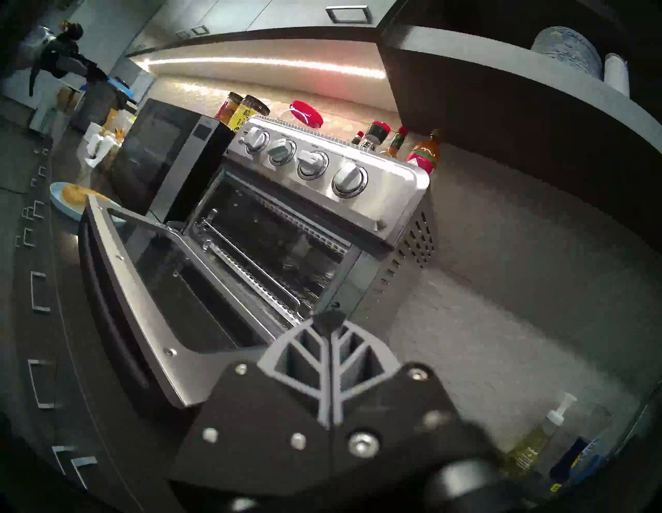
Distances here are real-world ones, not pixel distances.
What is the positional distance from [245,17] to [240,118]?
33.2 cm

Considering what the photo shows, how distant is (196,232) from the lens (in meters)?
0.485

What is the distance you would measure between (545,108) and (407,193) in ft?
1.131

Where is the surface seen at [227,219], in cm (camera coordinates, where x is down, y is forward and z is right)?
(-5.8, 47.7, -19.2)

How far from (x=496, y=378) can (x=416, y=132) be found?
2.235 feet

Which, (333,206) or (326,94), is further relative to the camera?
(326,94)

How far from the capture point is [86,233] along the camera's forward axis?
11.86 inches

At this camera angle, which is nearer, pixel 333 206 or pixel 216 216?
pixel 333 206

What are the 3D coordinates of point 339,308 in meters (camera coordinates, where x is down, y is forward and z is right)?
(0.074, 0.318, 0.015)

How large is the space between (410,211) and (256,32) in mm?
734

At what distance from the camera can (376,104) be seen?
30.61 inches

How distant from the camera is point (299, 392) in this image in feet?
0.229

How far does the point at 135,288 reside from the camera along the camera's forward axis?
22.3cm

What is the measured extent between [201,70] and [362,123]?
3.674 feet

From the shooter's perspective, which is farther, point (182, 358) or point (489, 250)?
point (489, 250)

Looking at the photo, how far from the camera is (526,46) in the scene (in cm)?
53.9

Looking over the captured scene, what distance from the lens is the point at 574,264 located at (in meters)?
0.484

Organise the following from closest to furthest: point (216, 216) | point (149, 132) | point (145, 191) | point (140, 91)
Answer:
1. point (216, 216)
2. point (145, 191)
3. point (149, 132)
4. point (140, 91)

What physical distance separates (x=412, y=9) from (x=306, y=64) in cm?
39.8

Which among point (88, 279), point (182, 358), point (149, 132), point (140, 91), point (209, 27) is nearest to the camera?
point (182, 358)

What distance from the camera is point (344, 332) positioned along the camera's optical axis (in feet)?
0.325

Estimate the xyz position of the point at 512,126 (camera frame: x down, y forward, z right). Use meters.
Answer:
(-0.257, 0.460, 0.384)

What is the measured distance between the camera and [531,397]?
0.469m
